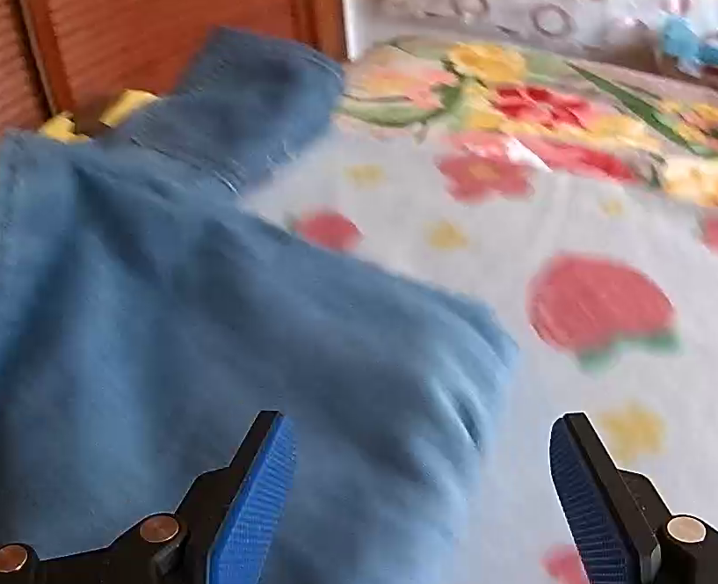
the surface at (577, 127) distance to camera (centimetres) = 94.7
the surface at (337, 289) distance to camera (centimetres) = 23.7
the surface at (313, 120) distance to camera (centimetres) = 39.3
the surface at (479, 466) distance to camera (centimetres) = 18.9
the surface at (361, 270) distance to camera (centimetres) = 24.1
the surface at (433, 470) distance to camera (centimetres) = 17.9
